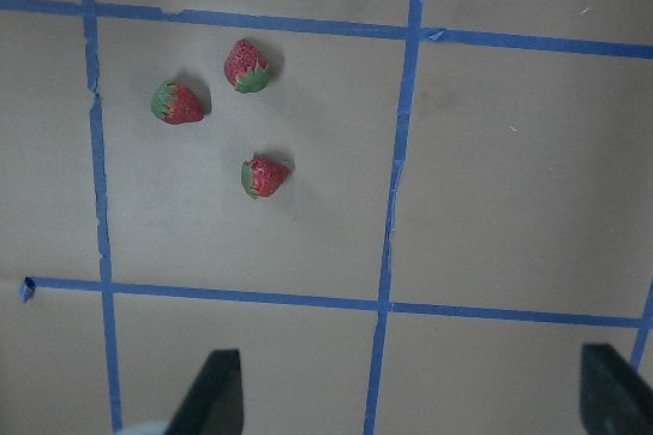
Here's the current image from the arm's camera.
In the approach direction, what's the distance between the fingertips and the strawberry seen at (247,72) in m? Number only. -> 0.251
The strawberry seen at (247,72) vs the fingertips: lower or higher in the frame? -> higher
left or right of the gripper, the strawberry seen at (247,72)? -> left
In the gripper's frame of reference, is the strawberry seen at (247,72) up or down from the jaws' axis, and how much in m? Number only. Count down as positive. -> -0.094
